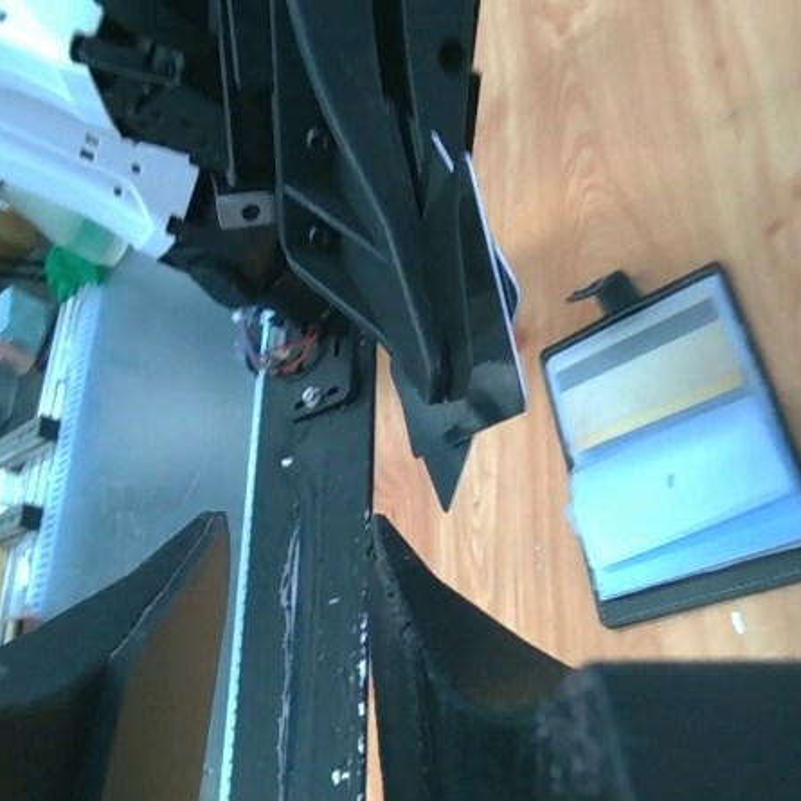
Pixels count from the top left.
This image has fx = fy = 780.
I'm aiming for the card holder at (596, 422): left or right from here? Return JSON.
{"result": "right"}
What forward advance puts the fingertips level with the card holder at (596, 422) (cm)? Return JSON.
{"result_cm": 17.4}
